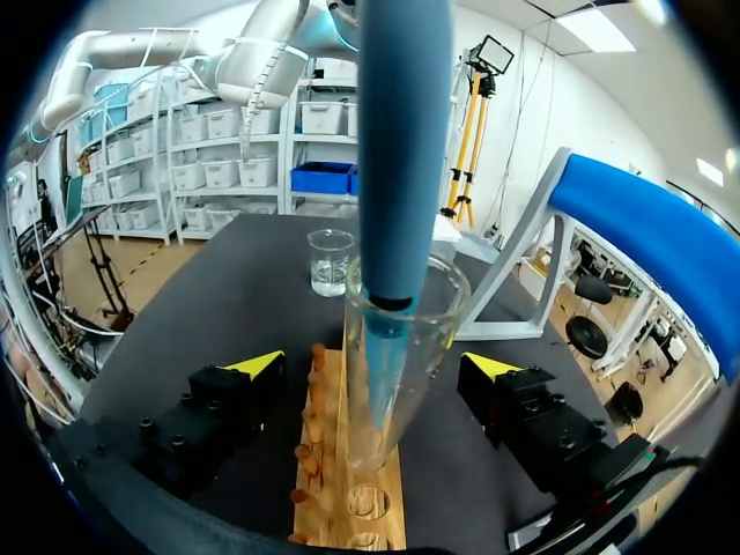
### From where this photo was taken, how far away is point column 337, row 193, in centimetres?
164.6 cm from the camera.

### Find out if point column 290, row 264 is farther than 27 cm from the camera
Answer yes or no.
Yes

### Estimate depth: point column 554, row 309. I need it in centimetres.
I'd estimate 169.3 cm.

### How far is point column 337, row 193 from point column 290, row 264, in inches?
Straight line: 52.7 in.

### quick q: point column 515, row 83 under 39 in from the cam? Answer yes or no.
No

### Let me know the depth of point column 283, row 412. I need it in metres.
That's 0.196 m.

